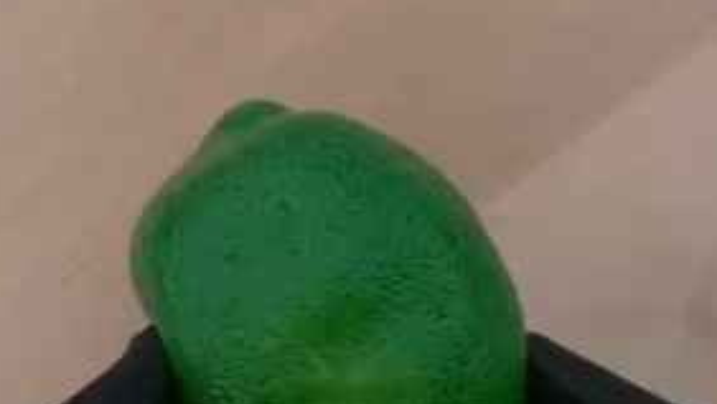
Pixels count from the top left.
**Question:** How far back from the lens is the spot at pixel (237,166)? Reply in plain English.
**Answer:** Looks like 0.101m.

**Question:** How far back from the lens is the spot at pixel (713,11)? Reply in plain English.
**Answer:** Looks like 0.167m.

**Question:** How far back from the lens is the spot at pixel (75,240)? Reply in plain English.
**Answer:** Looks like 0.145m.

